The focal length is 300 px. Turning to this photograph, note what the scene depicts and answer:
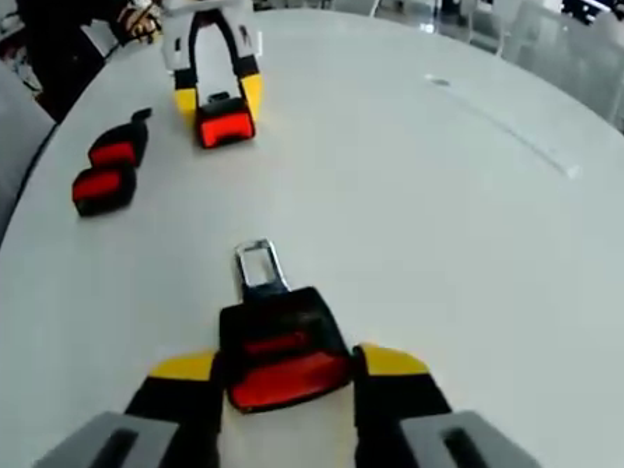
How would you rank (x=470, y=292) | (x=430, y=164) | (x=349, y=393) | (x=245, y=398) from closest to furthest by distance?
1. (x=245, y=398)
2. (x=349, y=393)
3. (x=470, y=292)
4. (x=430, y=164)

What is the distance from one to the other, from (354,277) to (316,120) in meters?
0.188

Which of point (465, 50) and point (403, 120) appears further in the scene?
point (465, 50)

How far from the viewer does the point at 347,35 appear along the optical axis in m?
0.679

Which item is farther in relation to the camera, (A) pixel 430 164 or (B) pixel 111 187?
(A) pixel 430 164

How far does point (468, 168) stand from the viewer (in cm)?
24.7

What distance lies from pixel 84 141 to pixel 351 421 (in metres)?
0.405

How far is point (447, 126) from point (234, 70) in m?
0.241

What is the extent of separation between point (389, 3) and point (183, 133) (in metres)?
6.259

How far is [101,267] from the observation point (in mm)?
158

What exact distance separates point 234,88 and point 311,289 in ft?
1.109

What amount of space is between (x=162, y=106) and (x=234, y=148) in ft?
0.574

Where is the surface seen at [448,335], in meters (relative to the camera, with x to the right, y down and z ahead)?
(0.075, 0.055, 0.141)

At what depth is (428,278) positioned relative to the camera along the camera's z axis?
0.166 metres

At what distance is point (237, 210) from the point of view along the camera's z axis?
198 millimetres

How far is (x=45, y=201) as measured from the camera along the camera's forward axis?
0.203 meters

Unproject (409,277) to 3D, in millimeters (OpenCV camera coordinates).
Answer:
(57, 25, 166)

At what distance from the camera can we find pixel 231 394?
0.098m

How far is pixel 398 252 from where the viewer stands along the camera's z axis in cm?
17.9

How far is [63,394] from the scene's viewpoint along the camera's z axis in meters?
0.099

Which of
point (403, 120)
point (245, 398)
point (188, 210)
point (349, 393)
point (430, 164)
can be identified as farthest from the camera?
point (403, 120)

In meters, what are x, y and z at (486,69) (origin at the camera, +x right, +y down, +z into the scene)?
(0.445, -0.393, 0.554)

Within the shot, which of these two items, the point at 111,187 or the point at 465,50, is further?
the point at 465,50
